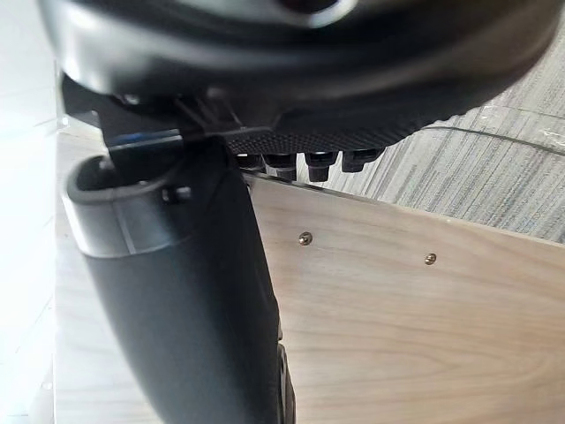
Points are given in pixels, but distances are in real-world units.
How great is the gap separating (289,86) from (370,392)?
0.220 meters

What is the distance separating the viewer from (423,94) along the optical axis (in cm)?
4.9

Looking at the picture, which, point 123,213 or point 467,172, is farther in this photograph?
point 467,172

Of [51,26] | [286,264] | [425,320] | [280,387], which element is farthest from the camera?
[425,320]

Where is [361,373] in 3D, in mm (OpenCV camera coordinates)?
(51, 110, 186)

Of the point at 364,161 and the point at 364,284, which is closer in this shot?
the point at 364,161

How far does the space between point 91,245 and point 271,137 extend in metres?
0.043

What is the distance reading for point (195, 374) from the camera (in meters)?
0.060

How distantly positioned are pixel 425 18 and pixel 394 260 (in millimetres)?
139

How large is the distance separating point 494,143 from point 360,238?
0.919 meters

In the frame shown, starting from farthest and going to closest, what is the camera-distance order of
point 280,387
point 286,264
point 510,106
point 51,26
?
1. point 510,106
2. point 286,264
3. point 280,387
4. point 51,26

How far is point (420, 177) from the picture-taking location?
0.913m

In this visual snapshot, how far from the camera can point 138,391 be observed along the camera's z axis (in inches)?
5.83

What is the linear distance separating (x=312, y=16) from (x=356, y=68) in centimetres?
1.1

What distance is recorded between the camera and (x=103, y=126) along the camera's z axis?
52 mm

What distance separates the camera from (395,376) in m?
0.192

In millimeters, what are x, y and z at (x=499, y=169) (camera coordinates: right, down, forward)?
(657, -146, 828)

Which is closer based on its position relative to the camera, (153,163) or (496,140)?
(153,163)

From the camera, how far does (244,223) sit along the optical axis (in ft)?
0.224

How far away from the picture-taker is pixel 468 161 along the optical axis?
2.797 ft

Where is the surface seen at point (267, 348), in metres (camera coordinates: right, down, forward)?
(-0.006, 0.037, 0.074)

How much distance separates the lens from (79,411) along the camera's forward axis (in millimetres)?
156
